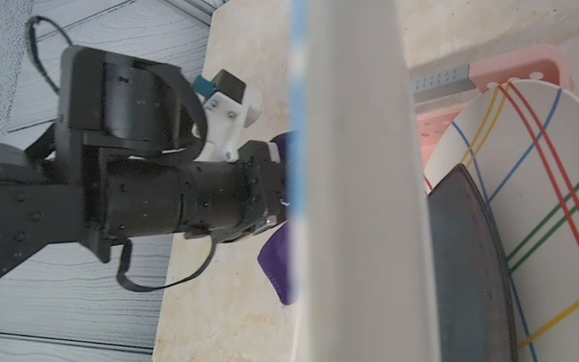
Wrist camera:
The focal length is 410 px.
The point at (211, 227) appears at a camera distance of 37.0 cm.
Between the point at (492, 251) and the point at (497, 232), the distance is 1.5 cm.
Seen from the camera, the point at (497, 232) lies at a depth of 21.6 cm.
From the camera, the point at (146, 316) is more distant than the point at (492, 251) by 57.7 cm.
